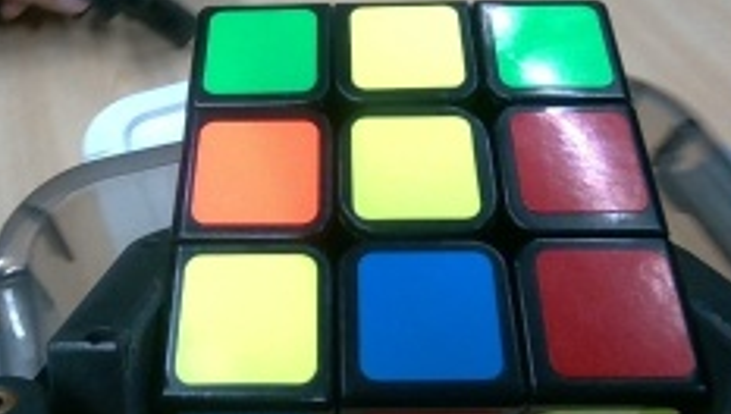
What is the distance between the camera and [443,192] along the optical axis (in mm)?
80

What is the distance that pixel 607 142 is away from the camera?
0.085 metres

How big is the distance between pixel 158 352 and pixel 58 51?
40.2cm

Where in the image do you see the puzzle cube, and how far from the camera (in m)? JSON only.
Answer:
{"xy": [418, 205], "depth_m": 0.079}

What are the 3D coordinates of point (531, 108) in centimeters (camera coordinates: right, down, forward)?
(2.1, -1.2, 8.7)

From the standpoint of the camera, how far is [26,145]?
37.2 cm

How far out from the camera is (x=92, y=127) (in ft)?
1.256

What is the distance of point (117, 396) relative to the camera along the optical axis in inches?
2.60

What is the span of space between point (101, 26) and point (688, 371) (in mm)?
442

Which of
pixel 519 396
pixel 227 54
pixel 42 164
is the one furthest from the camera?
pixel 42 164

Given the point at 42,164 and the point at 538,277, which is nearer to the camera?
the point at 538,277

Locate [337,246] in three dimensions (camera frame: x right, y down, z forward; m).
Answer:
(-0.003, 0.005, 0.078)

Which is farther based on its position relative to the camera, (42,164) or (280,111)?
(42,164)

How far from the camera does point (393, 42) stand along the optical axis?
0.092 metres

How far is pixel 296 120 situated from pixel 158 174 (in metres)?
0.143

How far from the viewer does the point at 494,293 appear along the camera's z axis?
0.243 feet

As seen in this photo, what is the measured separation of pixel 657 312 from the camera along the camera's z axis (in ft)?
0.242

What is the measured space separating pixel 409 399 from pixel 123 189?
16.7 cm
